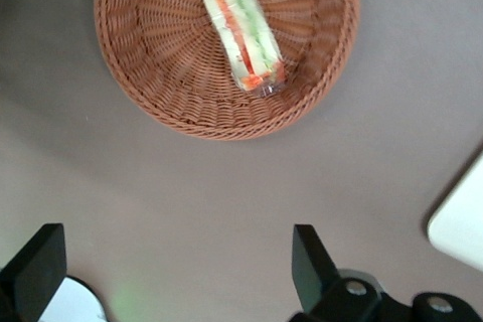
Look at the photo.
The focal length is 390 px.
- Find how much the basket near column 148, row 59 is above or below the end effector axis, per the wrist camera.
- up 53mm
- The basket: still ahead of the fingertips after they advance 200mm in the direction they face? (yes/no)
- yes
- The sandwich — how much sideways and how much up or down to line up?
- right 44mm; up 90mm
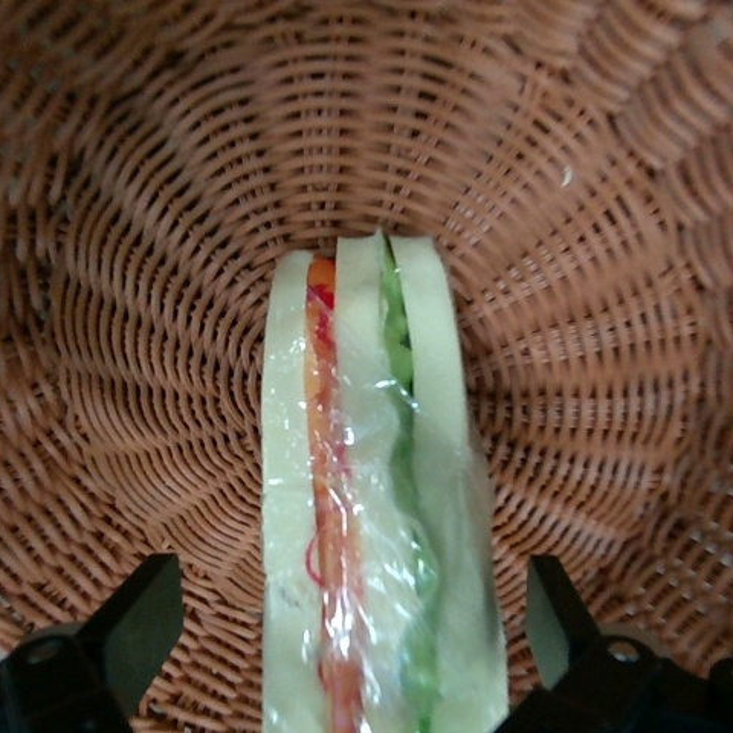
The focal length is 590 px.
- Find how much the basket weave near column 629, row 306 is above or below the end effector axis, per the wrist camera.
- up 70mm
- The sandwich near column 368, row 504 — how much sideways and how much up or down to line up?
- right 5mm; up 30mm
